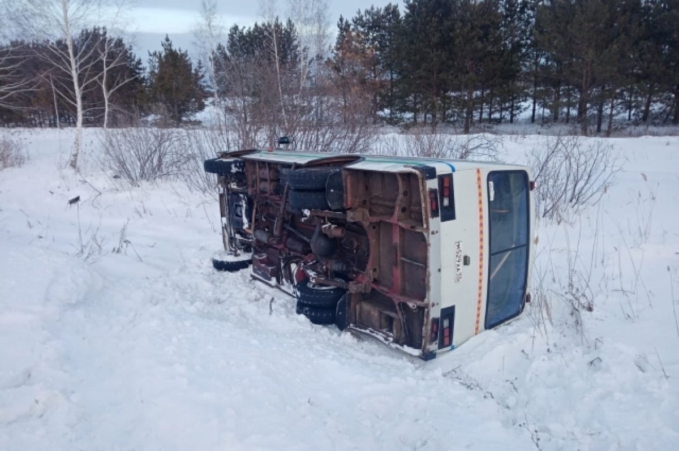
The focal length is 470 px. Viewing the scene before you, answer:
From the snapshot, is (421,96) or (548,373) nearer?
(548,373)

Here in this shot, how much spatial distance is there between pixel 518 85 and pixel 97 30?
22102mm

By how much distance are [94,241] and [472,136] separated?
33.4ft

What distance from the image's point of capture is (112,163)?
53.6 ft

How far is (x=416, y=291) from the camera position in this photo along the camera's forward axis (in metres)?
4.09

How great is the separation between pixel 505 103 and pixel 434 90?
16.8 feet

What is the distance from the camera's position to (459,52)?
26.4 metres

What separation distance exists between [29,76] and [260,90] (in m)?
22.6

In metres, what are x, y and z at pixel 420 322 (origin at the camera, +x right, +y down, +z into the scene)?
(0.70, 0.84, 4.02)

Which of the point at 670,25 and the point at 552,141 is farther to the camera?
the point at 670,25

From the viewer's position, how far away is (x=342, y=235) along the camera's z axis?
4.70 m

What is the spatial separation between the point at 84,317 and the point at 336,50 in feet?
93.8

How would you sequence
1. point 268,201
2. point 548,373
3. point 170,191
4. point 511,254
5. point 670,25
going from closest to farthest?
point 548,373 < point 511,254 < point 268,201 < point 170,191 < point 670,25

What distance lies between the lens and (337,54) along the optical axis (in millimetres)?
28094

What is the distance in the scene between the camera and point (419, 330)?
404 centimetres

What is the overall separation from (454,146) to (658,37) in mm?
20278

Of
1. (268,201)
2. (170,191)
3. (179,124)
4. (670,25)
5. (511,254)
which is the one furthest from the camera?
(670,25)

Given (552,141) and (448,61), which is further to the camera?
(448,61)

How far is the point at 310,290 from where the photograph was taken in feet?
15.4

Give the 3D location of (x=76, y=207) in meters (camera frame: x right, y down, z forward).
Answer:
(-6.51, -0.43, 11.54)

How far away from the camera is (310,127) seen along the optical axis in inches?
476

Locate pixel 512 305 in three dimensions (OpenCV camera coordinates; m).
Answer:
(1.66, 0.77, 4.48)

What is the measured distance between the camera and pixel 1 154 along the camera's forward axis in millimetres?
17484
